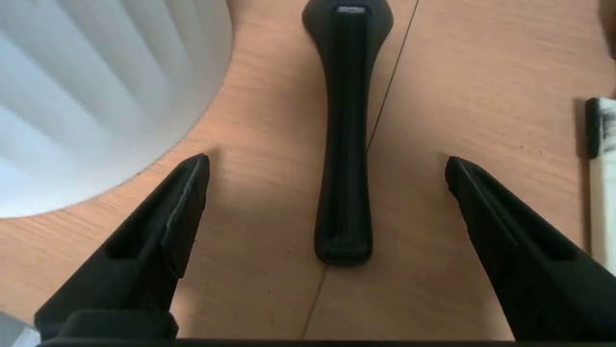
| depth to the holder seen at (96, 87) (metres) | 0.102 |
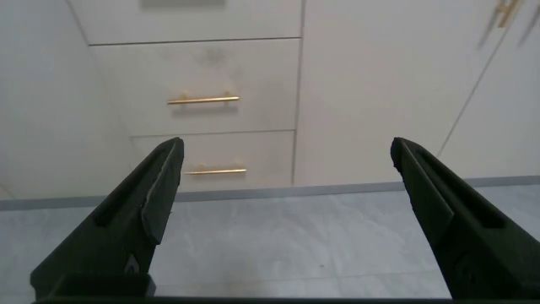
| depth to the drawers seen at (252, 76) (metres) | 0.599 |
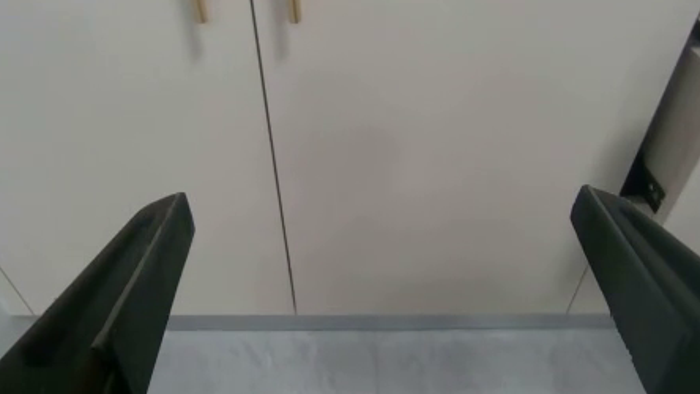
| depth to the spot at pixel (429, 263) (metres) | 0.672 |
